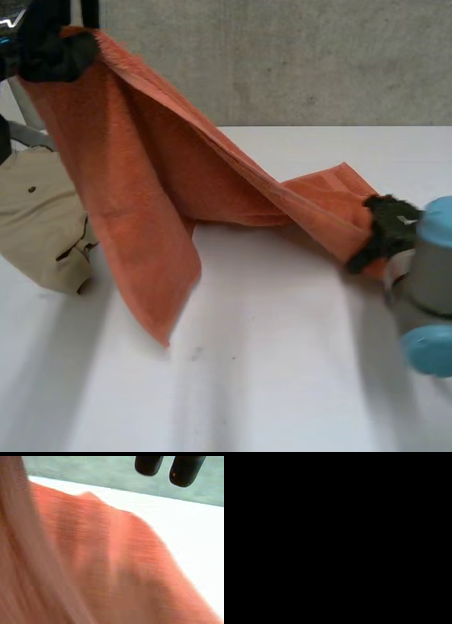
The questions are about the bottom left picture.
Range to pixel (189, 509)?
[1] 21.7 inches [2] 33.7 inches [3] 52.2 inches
1
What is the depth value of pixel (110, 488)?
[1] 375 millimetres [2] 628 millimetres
2
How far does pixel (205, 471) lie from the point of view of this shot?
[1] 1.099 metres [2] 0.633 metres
2
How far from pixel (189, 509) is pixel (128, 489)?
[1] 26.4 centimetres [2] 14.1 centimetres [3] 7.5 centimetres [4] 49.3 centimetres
2
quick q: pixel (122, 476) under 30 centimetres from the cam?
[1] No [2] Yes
1
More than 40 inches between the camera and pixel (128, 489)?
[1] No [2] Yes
1
